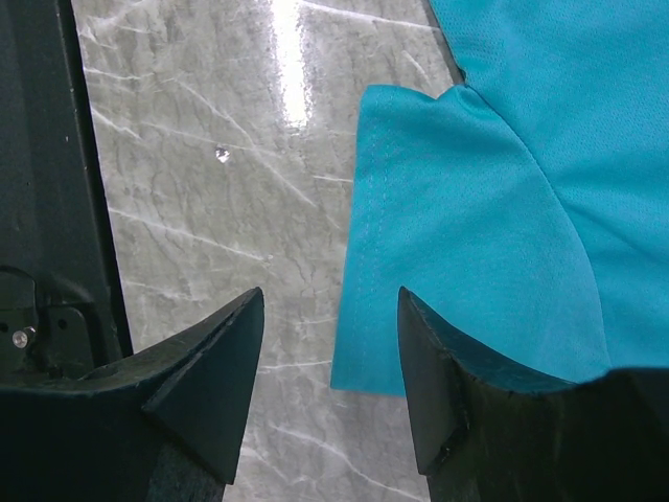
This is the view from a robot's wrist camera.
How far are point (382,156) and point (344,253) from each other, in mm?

About 51 millimeters, straight-line.

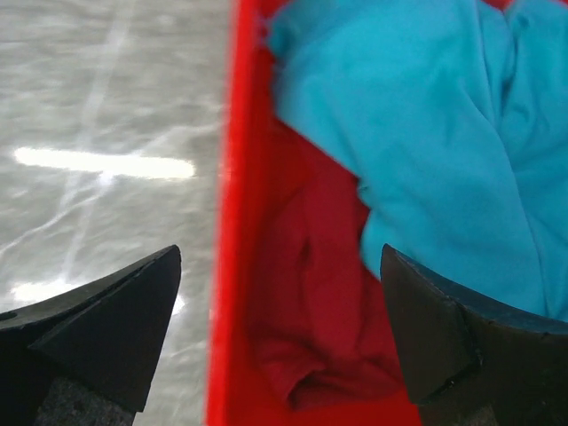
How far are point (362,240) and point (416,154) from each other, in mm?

About 76 millimeters, straight-line.

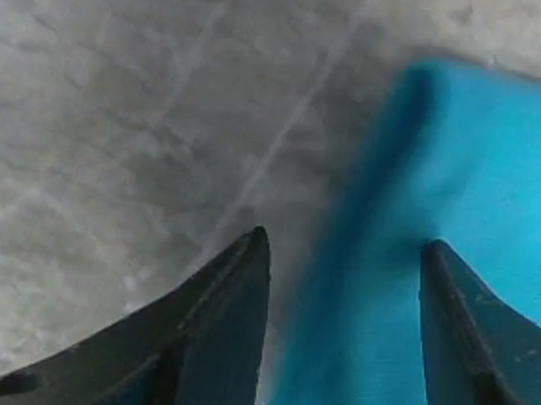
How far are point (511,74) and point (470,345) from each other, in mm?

About 77 millimeters, straight-line.

